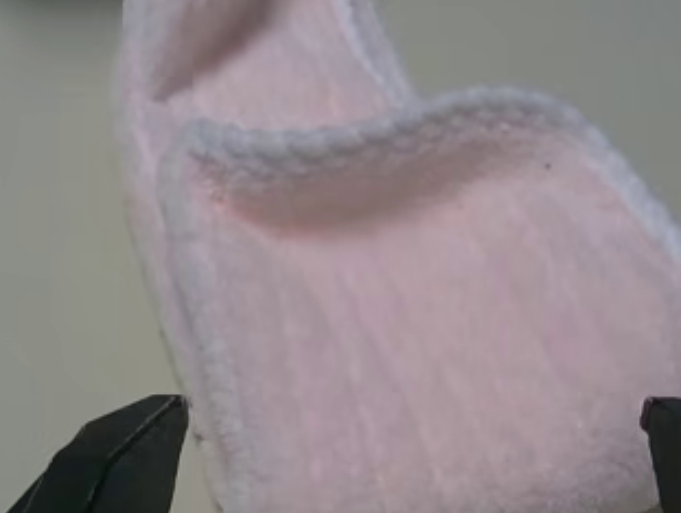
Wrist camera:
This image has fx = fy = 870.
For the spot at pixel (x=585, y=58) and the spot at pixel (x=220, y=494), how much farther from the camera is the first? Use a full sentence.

From the camera, the spot at pixel (x=585, y=58) is more distant than the spot at pixel (x=220, y=494) by 22.7 cm.

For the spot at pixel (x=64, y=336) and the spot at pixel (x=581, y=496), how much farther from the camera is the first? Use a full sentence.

From the camera, the spot at pixel (x=64, y=336) is more distant than the spot at pixel (x=581, y=496) by 3.6 cm.

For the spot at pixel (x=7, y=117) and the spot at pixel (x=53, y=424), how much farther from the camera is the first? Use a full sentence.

From the camera, the spot at pixel (x=7, y=117) is more distant than the spot at pixel (x=53, y=424) by 8.4 cm.

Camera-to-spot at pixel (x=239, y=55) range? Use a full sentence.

The distance between the lens and the spot at pixel (x=239, y=55) is 31.1 cm.

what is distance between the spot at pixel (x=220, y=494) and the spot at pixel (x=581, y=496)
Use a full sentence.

The distance from the spot at pixel (x=220, y=494) to the spot at pixel (x=581, y=496) is 8.0 cm.

